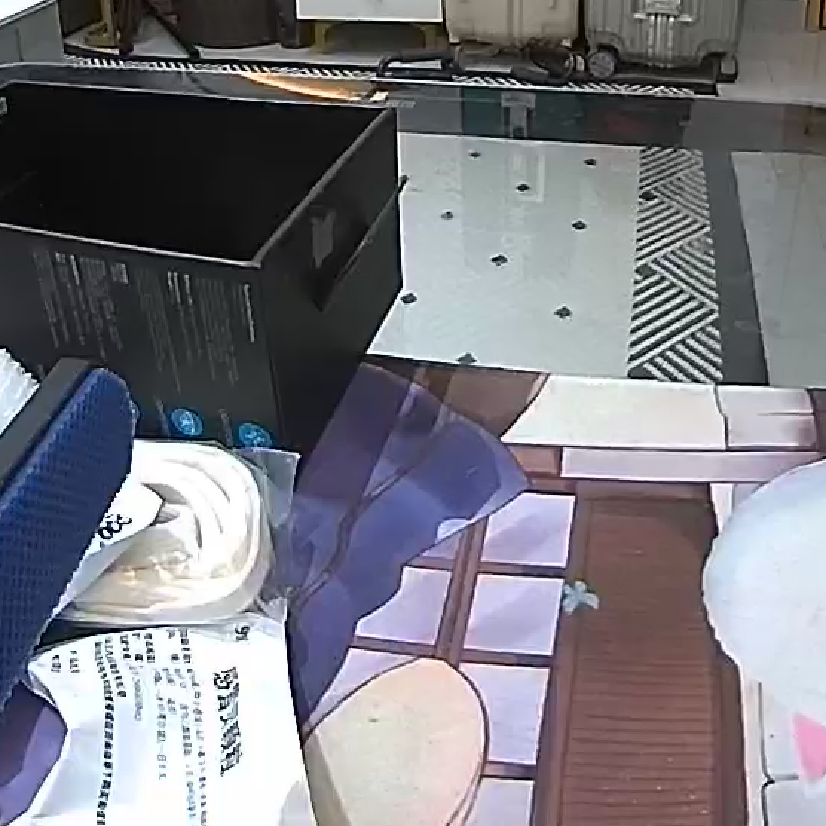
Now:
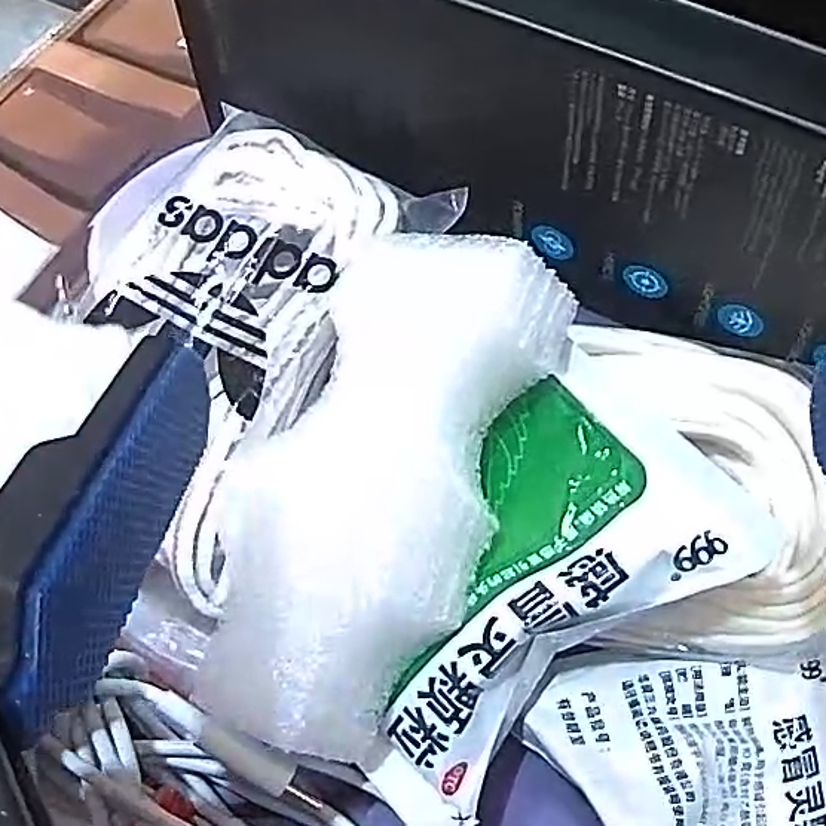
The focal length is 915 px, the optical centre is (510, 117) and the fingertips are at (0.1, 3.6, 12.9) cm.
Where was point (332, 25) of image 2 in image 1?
out of view
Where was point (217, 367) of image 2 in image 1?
out of view
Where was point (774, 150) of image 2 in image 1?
[142, 275]
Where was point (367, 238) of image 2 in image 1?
out of view
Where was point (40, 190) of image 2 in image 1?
out of view
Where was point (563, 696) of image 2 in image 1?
[56, 651]
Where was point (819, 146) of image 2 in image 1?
[161, 263]
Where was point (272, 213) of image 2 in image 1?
out of view
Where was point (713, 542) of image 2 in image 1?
[128, 523]
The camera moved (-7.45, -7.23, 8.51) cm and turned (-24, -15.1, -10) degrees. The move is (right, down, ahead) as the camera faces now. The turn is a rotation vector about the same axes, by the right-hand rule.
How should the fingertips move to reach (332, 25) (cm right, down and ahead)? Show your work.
Match in image 1: out of view, so can't triangulate
Depth ≈ 18.0 cm
Right of the camera = (x - centre x) · depth / focal length = (332 - 510) · 18.0 / 915 = -3.5 cm
Down from the camera = (y - centre y) · depth / focal length = (25 - 117) · 18.0 / 915 = -1.8 cm
Offset = (right, down, depth) - fingertips = (-3.5, -1.8, 18.0) - (0.1, 3.6, 12.9) = (-3.6, -5.4, 5.1) cm
Between the fingers? no
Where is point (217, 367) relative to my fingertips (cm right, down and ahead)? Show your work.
Match in image 1: out of view, so can't triangulate
Depth ≈ 16.1 cm
Right of the camera ≈ -5.5 cm
Down from the camera ≈ 4.7 cm
Offset = (right, down, depth) - fingertips = (-5.5, 4.7, 16.1) - (0.1, 3.6, 12.9) = (-5.6, 1.1, 3.2) cm
Between the fingers? no
